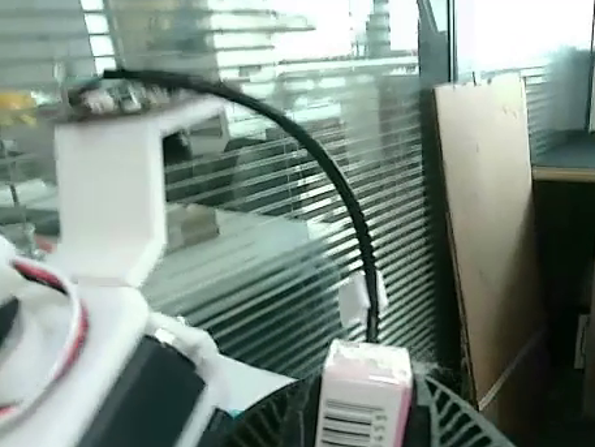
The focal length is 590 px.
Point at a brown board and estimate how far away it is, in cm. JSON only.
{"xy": [481, 117], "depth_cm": 110.8}
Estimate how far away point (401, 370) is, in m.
0.125
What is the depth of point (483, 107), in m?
1.113
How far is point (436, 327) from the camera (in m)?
1.171
